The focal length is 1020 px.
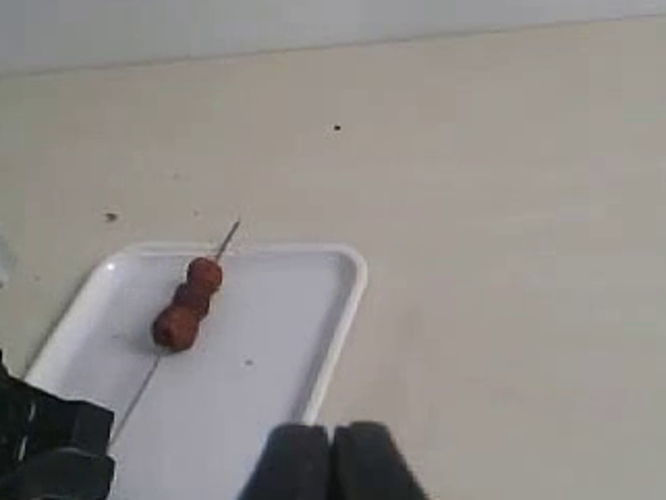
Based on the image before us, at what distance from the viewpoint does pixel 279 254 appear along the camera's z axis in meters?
0.642

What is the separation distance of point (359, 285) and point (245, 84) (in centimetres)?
28.2

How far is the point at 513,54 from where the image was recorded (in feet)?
2.455

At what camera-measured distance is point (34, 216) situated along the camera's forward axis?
753 millimetres

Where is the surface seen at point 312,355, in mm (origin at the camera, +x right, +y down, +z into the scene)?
(-12, 59, 575)

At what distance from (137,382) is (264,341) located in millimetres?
77

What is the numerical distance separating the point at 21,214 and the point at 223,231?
0.176 metres

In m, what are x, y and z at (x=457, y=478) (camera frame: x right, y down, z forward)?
(0.059, 0.109, 0.494)

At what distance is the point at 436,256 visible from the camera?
0.610m

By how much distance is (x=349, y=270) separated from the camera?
2.018 feet

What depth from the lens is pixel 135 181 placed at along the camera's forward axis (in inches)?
29.64

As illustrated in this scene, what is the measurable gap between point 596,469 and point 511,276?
13.6 centimetres

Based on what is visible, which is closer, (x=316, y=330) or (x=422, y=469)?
(x=422, y=469)

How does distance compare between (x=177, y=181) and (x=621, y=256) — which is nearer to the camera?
(x=621, y=256)

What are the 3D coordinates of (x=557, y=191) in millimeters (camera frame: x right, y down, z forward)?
(137, -36, 624)

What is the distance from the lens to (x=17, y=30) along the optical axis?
91.3cm

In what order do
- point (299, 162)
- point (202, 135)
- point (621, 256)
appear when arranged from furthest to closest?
point (202, 135)
point (299, 162)
point (621, 256)

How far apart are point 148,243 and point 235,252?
6.7cm

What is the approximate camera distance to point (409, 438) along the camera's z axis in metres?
0.518

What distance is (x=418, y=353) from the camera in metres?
0.557

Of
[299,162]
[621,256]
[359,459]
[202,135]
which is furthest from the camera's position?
[202,135]

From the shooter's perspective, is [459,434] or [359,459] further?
[459,434]

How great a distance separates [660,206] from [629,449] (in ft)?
0.556
